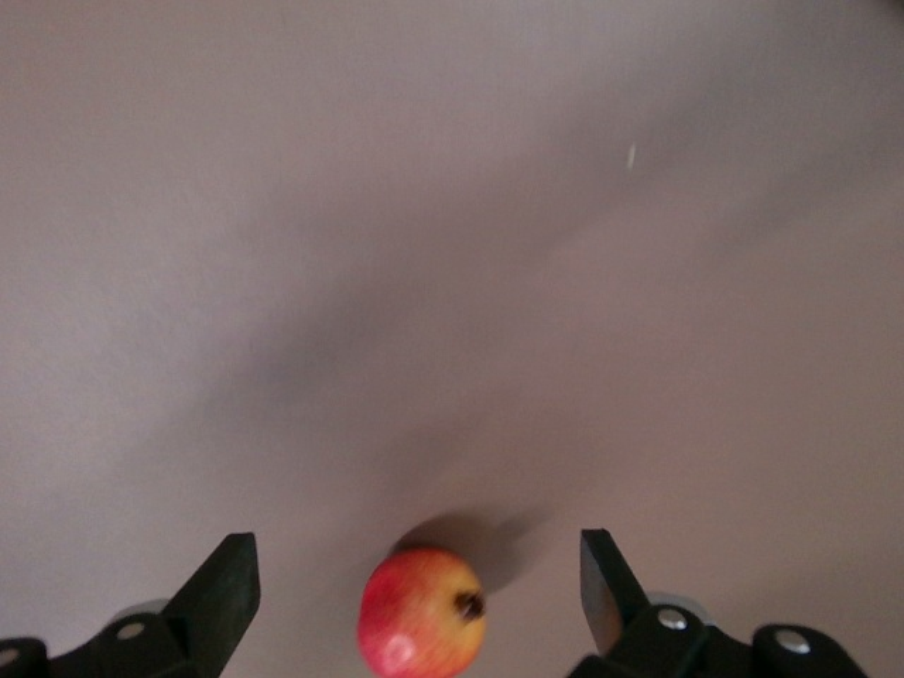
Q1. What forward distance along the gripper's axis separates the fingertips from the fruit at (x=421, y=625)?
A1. About 12.3 cm along the axis.

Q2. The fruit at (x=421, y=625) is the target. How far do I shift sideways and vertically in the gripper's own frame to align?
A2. The gripper should go 0.7 cm to the left and 11.1 cm down.

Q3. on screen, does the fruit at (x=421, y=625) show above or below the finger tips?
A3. The fruit at (x=421, y=625) appears below the finger tips in the camera image.

